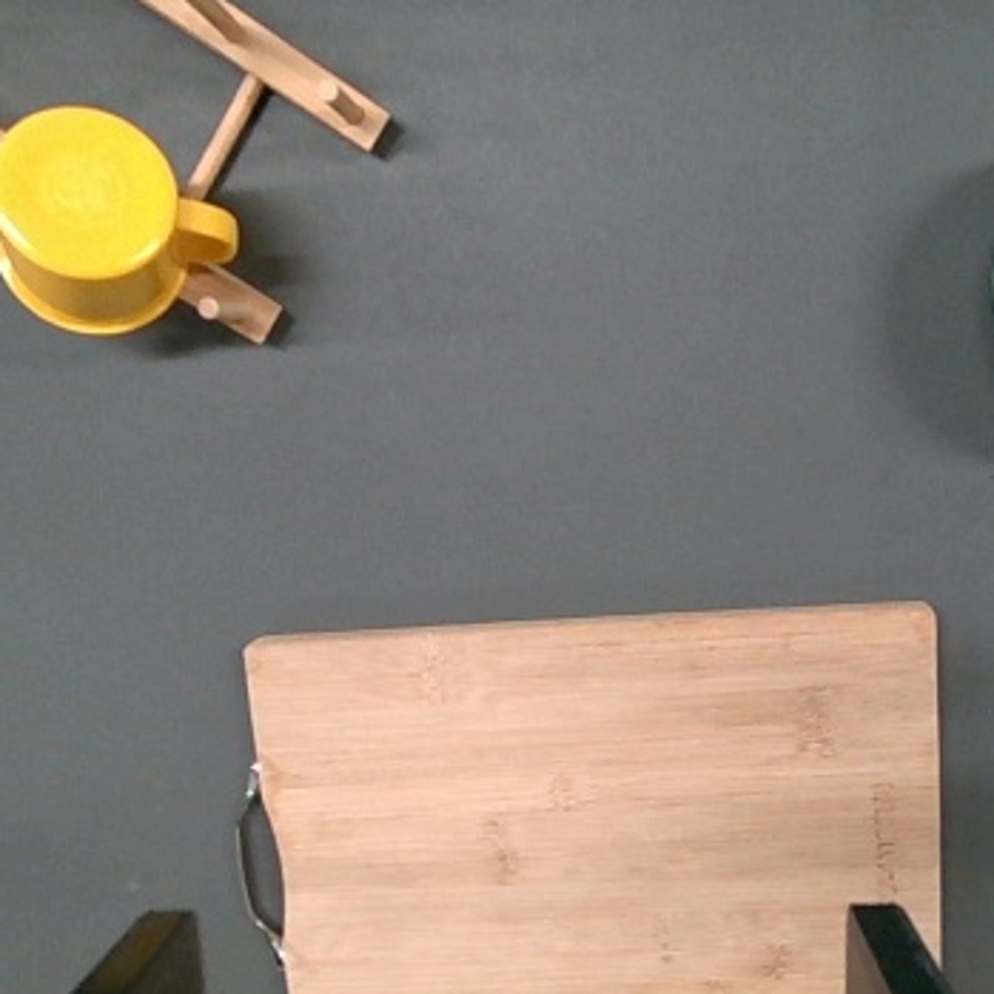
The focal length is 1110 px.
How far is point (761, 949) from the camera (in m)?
0.55
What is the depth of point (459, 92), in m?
0.50
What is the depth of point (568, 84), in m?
0.49
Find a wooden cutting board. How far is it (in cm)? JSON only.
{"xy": [579, 847], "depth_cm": 54.3}
